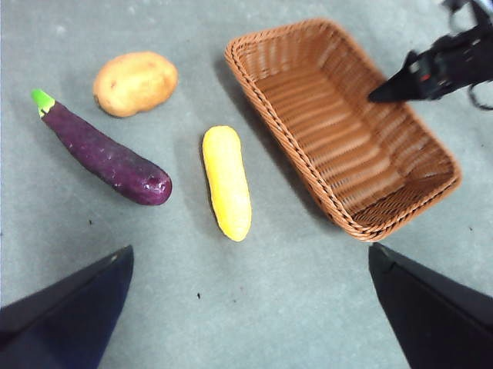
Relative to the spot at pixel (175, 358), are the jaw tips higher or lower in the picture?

higher

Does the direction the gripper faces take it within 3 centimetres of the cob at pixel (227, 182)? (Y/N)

N

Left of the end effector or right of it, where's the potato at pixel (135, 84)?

left

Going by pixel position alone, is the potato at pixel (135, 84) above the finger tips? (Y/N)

Y

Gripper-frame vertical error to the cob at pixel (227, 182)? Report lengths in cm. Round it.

down: 5 centimetres

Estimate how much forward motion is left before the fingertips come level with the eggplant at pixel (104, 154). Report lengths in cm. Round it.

21 centimetres

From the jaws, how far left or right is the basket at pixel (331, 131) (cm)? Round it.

right: 11 centimetres

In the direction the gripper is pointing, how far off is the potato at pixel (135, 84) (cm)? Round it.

27 centimetres

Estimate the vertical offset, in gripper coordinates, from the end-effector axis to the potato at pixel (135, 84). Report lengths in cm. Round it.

up: 4 centimetres

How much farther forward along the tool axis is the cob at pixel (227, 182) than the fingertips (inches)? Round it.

9 inches

